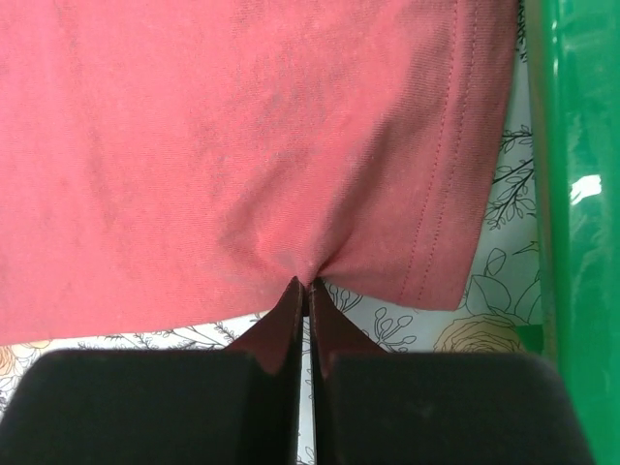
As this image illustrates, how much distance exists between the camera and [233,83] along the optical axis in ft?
0.449

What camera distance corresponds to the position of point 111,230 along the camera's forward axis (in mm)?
168

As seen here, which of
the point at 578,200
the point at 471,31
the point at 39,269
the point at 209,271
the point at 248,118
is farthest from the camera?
the point at 39,269

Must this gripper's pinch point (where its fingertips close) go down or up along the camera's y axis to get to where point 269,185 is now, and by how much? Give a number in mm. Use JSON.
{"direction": "up", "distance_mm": 39}

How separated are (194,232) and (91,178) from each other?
0.052 metres

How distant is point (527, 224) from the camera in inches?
5.00

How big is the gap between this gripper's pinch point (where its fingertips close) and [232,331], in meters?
0.045

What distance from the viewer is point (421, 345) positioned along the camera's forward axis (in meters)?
0.147

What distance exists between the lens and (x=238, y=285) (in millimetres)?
159

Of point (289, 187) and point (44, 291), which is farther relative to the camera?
point (44, 291)

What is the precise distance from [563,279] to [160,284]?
5.96 inches

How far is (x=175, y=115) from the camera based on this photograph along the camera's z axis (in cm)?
14.5

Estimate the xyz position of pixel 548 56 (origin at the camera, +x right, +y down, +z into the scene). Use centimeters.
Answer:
(4.0, -3.0, 6.4)

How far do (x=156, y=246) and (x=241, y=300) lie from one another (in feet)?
0.144

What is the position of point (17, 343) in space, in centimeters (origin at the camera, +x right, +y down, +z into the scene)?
(-15.9, 5.8, 20.4)

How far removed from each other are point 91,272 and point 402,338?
14.4 cm

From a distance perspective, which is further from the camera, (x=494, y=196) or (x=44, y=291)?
(x=44, y=291)

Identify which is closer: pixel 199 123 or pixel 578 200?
pixel 578 200

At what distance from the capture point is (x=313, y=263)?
0.145 m

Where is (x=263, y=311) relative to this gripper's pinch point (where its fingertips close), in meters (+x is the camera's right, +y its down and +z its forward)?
(-0.019, 0.012, 0.012)

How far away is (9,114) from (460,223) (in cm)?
19.1

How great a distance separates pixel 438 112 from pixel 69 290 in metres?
0.183

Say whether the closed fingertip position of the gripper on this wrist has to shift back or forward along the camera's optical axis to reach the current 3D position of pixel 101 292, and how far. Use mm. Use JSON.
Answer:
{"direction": "forward", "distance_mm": 30}

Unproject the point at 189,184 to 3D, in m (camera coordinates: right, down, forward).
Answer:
(-0.048, -0.021, 0.152)

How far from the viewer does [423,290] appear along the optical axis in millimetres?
140

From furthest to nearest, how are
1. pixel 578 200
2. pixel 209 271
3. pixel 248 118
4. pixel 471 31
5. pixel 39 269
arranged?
1. pixel 39 269
2. pixel 209 271
3. pixel 248 118
4. pixel 471 31
5. pixel 578 200

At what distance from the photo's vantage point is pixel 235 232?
0.153 metres
